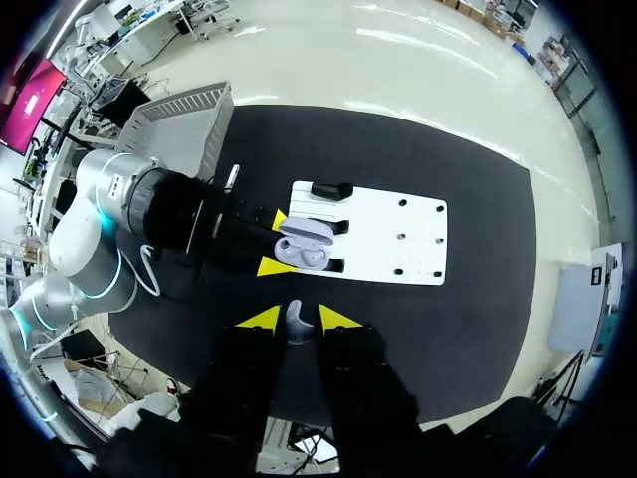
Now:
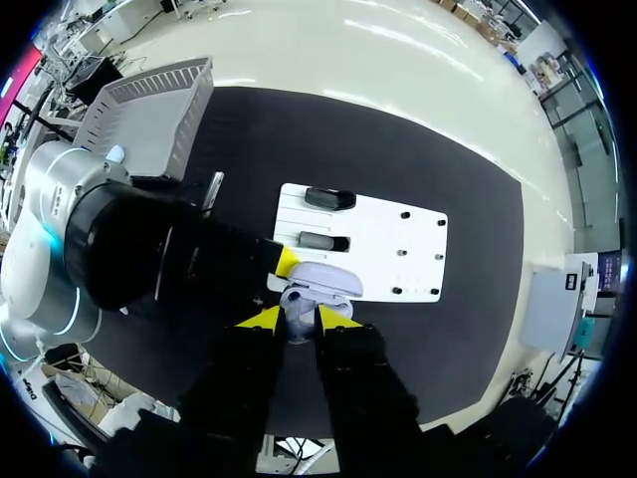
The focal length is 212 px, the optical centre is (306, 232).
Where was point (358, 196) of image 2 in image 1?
[356, 187]
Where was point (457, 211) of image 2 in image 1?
[459, 199]
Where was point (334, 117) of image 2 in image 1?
[336, 123]
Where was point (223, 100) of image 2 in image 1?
[243, 117]
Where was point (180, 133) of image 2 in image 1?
[209, 145]
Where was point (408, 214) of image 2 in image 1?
[405, 202]
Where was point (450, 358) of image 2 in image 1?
[460, 346]
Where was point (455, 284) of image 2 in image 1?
[460, 269]
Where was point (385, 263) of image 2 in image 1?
[385, 246]
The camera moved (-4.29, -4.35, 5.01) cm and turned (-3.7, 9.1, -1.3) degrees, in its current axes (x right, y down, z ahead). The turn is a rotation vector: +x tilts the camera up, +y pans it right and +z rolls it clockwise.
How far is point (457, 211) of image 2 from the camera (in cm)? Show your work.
Same point in image 1: (459, 199)
Lens distortion: too large to triangulate
Depth ≈ 32.8 cm
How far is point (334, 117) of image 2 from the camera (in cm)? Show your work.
Same point in image 1: (336, 123)
Lens distortion: too large to triangulate
Depth ≈ 32.5 cm
